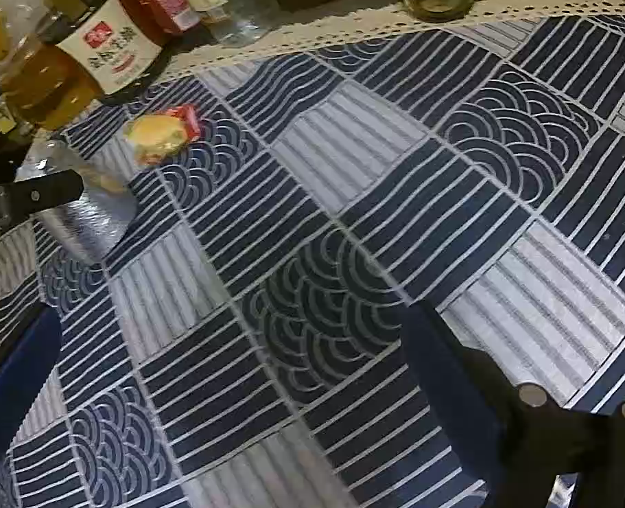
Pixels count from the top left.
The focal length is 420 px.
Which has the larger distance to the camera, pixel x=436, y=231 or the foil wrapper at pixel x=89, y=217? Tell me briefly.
It's the foil wrapper at pixel x=89, y=217.

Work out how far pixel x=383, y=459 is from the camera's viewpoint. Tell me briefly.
That's 169 millimetres.

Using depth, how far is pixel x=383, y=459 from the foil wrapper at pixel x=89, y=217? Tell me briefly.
My estimate is 235 millimetres.

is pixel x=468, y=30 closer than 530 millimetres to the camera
yes

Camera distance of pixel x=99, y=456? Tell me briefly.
The camera is 217 millimetres from pixel x=99, y=456.

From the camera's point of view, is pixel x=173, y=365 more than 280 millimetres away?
no

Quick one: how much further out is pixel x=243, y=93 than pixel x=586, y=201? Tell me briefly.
Pixel x=243, y=93 is farther by 127 millimetres.

